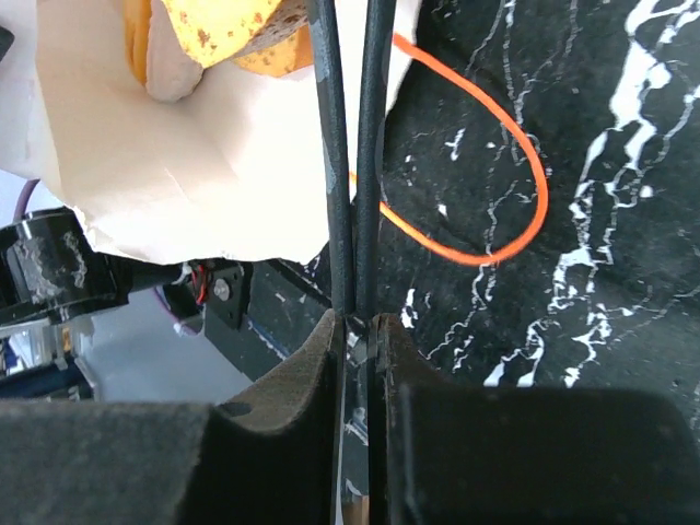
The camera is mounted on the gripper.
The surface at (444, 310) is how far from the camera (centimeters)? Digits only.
26.3
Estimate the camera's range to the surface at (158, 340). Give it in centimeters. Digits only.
56.6
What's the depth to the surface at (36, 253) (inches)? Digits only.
13.6
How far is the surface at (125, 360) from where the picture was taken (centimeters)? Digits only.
66.1
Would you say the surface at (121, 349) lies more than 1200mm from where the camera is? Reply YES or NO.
NO.
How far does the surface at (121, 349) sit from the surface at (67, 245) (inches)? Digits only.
13.7
